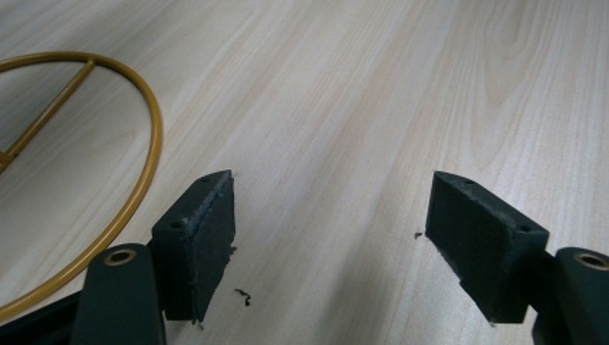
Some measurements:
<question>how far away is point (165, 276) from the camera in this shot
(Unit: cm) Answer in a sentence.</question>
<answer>The distance from the camera to point (165, 276) comes out to 7.1 cm.</answer>
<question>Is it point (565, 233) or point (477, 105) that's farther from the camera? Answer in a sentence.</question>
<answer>Between point (565, 233) and point (477, 105), the object deeper in the scene is point (477, 105).</answer>
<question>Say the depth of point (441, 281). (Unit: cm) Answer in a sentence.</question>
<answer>In camera coordinates, point (441, 281) has a depth of 12.6 cm.</answer>
